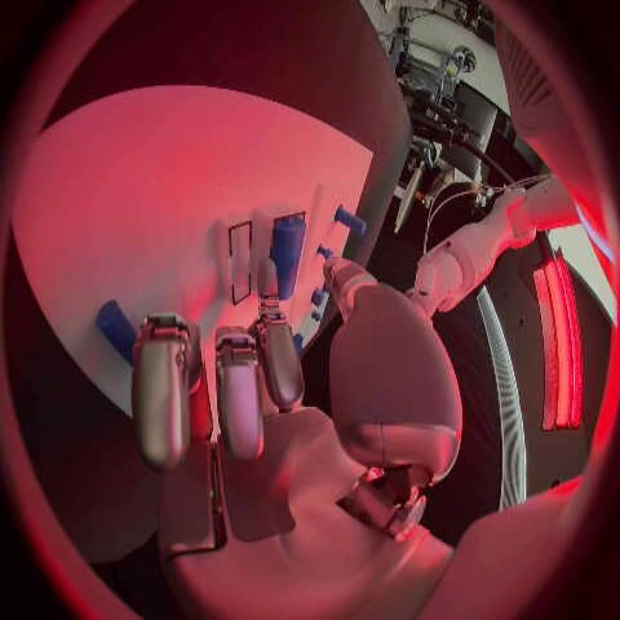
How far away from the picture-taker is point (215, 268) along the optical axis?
0.117m

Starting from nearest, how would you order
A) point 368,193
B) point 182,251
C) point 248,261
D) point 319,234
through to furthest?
point 182,251 < point 248,261 < point 319,234 < point 368,193

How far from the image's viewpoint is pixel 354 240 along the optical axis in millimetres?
397

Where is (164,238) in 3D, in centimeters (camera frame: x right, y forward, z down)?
(-7.9, 7.5, -3.2)

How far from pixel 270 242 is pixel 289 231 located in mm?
19

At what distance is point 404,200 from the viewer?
1255 mm

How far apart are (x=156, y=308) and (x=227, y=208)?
0.231ft

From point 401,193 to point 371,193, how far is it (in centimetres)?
127.9

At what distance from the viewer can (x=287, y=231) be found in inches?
4.98

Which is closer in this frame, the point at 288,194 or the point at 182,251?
the point at 182,251

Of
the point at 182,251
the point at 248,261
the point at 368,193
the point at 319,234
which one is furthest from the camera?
the point at 368,193

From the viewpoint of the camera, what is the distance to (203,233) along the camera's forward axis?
0.316 ft

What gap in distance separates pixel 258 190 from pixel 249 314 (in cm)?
10.3

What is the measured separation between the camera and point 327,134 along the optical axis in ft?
0.465

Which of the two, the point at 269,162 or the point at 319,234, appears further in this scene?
the point at 319,234

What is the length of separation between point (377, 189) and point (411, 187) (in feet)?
4.085

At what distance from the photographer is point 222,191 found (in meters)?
0.094

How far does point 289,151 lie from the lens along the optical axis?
0.120m

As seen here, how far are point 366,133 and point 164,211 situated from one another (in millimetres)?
267

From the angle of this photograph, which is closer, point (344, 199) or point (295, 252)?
point (295, 252)

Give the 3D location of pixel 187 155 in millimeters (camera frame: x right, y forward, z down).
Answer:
(-61, 65, -64)

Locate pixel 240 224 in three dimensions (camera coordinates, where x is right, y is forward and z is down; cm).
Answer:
(-4.2, 10.4, -4.5)

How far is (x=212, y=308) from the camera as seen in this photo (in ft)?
0.433
